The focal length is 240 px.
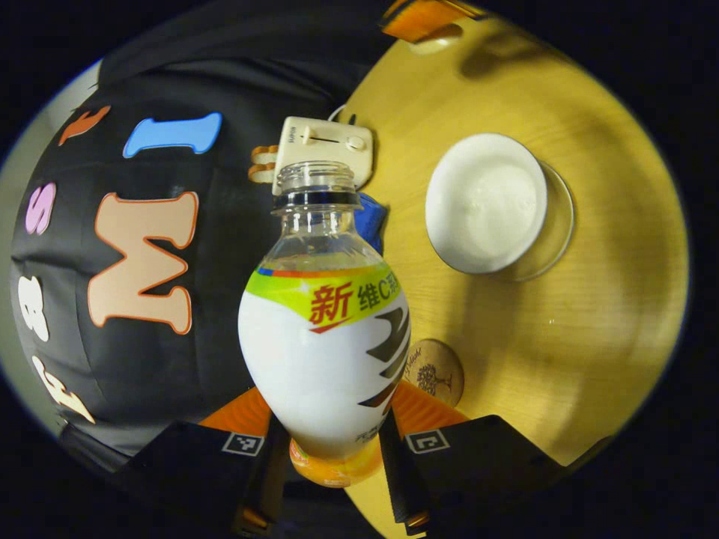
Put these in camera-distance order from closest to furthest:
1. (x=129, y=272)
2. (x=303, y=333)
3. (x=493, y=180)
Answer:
(x=303, y=333) → (x=493, y=180) → (x=129, y=272)

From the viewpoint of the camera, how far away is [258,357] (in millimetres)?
73

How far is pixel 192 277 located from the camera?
0.514 meters

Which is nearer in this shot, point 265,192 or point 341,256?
point 341,256

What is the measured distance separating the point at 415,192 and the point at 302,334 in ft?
0.898

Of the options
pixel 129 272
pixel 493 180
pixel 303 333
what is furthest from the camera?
pixel 129 272

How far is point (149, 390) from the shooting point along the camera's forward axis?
0.393m

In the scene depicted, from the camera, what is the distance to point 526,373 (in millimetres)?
125

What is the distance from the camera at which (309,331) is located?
70 mm

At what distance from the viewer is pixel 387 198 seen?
358 millimetres

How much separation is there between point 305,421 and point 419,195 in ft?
0.937

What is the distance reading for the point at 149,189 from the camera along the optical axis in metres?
0.438

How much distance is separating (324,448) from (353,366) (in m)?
0.069

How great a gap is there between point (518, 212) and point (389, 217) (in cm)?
22.4

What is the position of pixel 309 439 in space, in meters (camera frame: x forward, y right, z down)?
(0.084, -0.021, 0.090)

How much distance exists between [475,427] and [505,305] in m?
0.119

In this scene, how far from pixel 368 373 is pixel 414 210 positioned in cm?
25.6

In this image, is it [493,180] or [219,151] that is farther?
[219,151]

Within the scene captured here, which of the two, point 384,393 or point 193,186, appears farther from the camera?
point 193,186

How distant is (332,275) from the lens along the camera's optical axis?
0.075 meters

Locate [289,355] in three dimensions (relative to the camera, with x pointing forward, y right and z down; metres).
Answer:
(0.070, -0.022, 0.032)

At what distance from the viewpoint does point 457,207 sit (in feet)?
0.613

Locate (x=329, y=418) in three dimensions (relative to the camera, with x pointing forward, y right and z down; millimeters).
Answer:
(76, -10, 65)
